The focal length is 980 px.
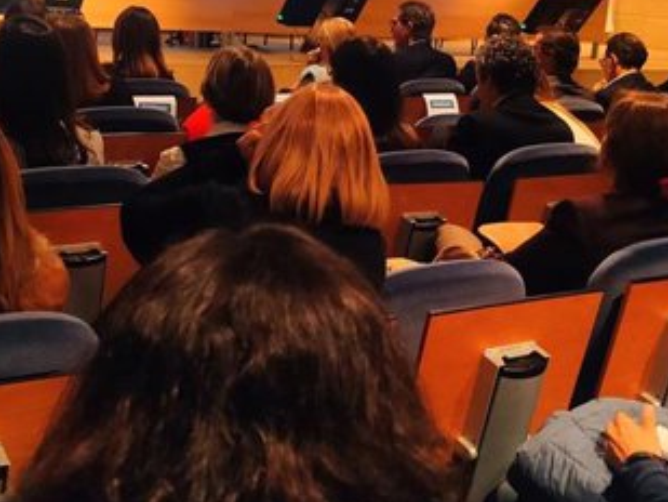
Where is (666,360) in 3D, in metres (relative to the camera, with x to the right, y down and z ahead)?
(0.74, 0.24, 2.23)

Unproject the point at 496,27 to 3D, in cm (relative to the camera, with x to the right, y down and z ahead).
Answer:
(84, -117, 508)

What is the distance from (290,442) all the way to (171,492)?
0.30 ft

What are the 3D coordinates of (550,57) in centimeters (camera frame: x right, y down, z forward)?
(104, -94, 471)

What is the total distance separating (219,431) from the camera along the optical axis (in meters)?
0.70

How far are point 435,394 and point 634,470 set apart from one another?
0.40 meters

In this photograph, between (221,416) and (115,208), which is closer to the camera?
(221,416)

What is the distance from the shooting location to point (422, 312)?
1.95m

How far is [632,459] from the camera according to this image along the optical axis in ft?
5.46

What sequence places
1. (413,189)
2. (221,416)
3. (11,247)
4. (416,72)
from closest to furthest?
(221,416) < (11,247) < (413,189) < (416,72)

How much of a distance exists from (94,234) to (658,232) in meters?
1.35

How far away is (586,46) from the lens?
33.6 feet

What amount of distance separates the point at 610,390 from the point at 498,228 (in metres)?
0.69

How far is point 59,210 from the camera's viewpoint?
2283 mm

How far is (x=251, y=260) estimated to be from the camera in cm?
76

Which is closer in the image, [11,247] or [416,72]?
[11,247]

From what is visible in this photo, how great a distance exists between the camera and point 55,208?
7.60 feet

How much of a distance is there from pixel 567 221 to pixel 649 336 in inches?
12.9

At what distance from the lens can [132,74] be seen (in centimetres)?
403

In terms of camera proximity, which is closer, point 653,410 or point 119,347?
point 119,347

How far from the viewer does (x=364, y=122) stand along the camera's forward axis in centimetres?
210

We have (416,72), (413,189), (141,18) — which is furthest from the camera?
(416,72)

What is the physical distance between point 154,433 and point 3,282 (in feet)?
3.16
